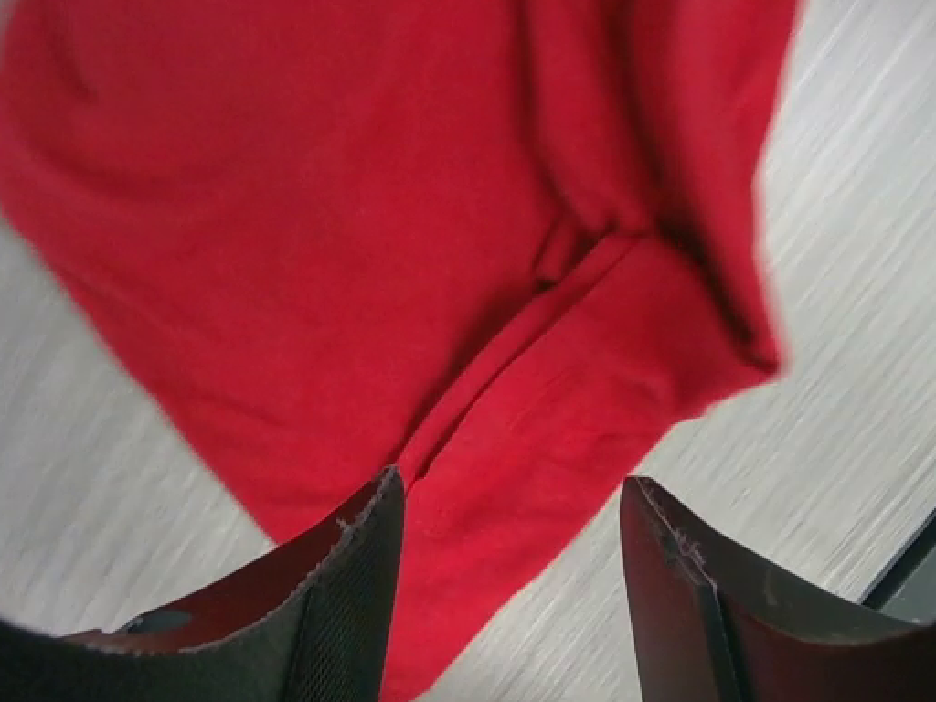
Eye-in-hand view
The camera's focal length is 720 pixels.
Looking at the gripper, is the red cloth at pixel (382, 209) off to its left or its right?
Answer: Left
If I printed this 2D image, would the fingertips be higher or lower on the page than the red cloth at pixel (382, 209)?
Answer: Lower
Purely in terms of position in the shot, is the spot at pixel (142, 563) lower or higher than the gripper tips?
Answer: Lower
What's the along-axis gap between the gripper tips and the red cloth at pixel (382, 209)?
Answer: 0.143 meters
